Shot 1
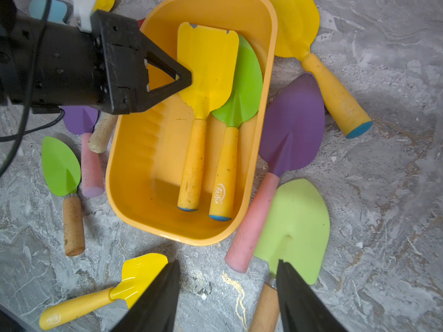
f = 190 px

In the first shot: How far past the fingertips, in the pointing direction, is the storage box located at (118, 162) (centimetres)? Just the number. 14.2
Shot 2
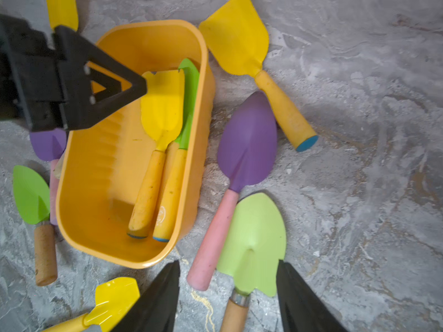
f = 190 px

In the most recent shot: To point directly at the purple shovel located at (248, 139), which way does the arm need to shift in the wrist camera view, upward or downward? up
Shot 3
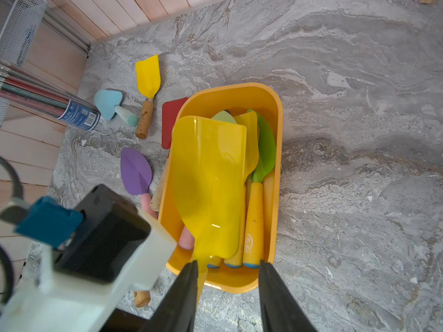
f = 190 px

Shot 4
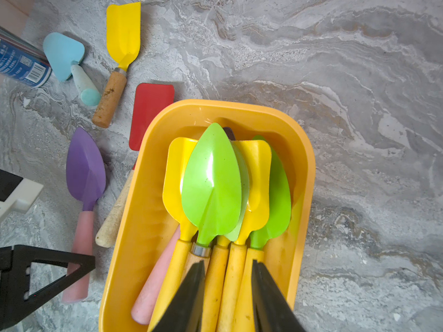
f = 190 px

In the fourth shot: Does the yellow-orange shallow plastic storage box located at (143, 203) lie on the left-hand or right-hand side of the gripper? left
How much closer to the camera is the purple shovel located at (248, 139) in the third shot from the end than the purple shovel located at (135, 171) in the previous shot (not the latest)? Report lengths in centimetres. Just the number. 16.6
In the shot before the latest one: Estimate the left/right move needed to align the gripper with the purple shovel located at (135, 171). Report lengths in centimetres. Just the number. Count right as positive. -19.7
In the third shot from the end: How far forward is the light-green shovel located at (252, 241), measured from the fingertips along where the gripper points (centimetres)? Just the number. 9.6
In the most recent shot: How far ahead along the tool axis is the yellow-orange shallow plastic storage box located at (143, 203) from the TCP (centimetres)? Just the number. 9.7
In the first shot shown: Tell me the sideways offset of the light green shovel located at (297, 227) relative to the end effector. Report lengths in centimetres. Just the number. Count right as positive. 7.4
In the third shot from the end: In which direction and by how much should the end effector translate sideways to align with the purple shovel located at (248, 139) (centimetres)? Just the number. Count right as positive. 2.0
